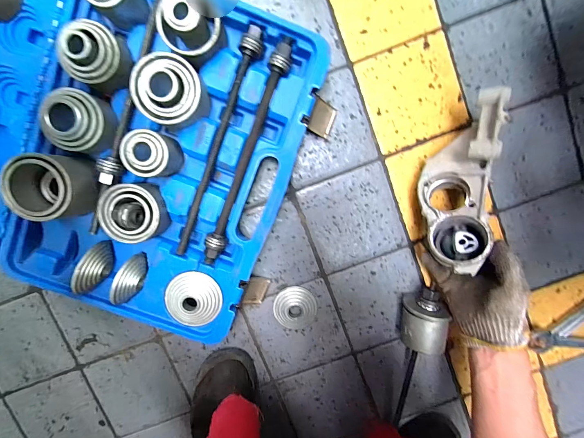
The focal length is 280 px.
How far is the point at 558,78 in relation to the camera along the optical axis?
0.426m

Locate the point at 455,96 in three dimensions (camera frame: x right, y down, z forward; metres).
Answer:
(0.256, -0.193, 0.433)

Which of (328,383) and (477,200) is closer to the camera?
(477,200)

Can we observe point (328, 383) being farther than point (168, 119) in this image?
Yes

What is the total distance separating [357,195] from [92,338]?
523 mm

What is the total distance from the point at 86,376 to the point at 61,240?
0.257m

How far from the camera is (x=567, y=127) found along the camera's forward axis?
1.430 ft

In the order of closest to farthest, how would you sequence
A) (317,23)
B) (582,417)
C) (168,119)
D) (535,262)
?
1. (168,119)
2. (317,23)
3. (535,262)
4. (582,417)

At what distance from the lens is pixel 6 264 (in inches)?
16.17

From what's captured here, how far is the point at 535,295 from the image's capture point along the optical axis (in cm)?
48.7

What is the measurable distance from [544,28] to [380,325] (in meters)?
0.529

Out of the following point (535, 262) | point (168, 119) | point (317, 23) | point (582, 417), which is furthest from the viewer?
point (582, 417)

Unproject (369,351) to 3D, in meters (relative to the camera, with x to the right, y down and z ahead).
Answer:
(0.137, 0.236, 0.493)

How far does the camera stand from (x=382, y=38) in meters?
0.424

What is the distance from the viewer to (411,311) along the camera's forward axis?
43.3cm

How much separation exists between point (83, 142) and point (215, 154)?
17.1 cm

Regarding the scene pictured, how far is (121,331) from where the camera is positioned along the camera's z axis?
0.482 meters

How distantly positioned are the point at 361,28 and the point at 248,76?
19.3cm

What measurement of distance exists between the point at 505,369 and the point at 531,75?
43.2cm

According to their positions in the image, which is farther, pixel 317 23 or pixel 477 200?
pixel 317 23

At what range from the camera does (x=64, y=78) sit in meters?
0.380

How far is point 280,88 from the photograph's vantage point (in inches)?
15.31

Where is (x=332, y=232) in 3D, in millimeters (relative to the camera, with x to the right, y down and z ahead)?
(68, 22, 463)
